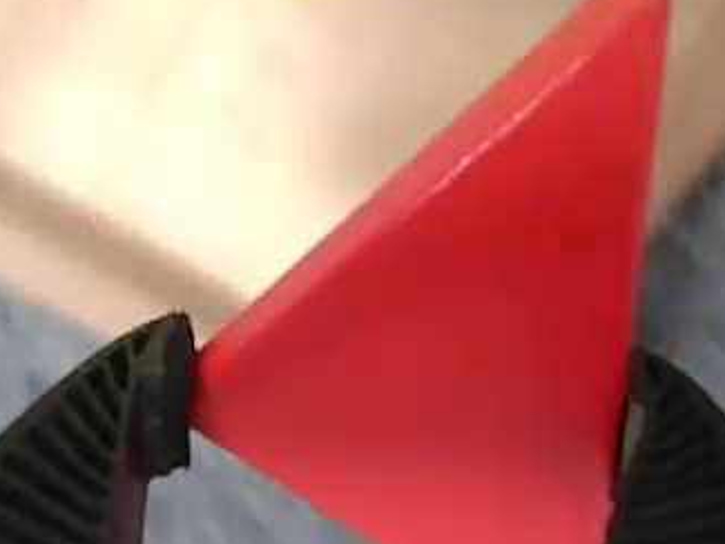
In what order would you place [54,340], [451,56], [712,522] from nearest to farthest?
[712,522], [451,56], [54,340]

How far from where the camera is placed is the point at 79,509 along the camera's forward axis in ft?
0.307

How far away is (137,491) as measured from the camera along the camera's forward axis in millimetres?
104

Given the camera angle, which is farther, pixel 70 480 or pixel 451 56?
pixel 451 56

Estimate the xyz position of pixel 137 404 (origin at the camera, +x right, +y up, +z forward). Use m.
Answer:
(-0.024, -0.014, 0.108)

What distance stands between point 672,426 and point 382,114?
2.45 inches

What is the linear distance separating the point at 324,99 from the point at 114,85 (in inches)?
1.22

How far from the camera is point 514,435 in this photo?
0.377 ft

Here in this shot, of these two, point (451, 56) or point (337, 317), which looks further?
point (451, 56)

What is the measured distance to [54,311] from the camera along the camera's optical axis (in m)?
0.166

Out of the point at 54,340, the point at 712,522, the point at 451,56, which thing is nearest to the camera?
the point at 712,522

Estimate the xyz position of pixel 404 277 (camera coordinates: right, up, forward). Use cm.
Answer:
(0.4, -0.1, 10.4)

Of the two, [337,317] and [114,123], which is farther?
[114,123]

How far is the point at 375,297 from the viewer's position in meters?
0.106

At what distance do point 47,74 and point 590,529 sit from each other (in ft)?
0.313

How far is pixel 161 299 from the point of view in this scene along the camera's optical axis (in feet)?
0.512

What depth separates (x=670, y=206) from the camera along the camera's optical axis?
0.149 m

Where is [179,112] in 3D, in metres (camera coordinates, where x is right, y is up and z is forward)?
(-0.027, 0.024, 0.147)

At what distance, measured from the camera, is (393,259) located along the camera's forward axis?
103mm

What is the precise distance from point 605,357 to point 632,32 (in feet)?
0.117

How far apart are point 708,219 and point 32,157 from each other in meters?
0.104

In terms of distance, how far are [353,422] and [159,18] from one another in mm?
65

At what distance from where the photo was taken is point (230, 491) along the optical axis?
0.185 metres
